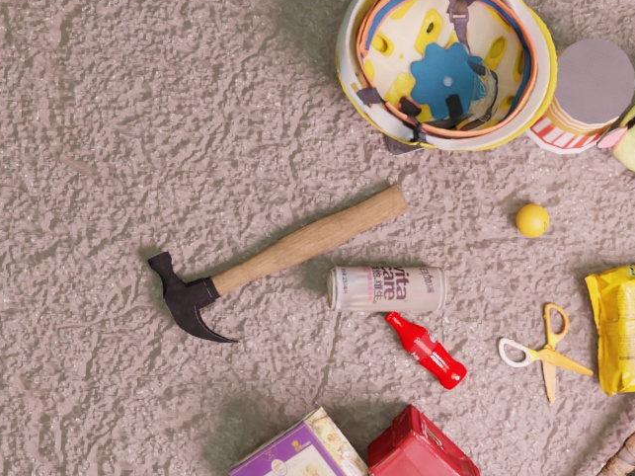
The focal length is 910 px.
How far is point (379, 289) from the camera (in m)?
1.04
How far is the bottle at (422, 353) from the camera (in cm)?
109.9
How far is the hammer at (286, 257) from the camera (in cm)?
107.7
